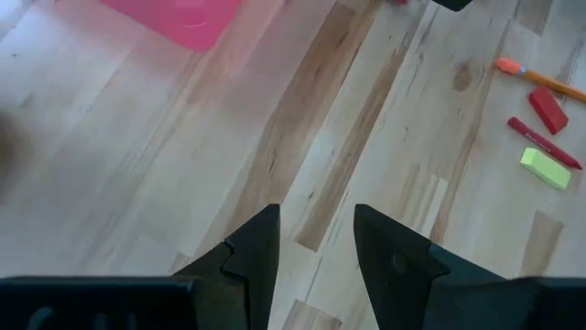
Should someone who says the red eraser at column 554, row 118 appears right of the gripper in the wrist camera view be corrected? No
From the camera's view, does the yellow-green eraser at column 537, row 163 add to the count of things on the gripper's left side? No
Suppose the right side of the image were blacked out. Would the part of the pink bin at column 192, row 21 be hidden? No
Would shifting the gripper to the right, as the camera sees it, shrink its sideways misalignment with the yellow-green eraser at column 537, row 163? Yes
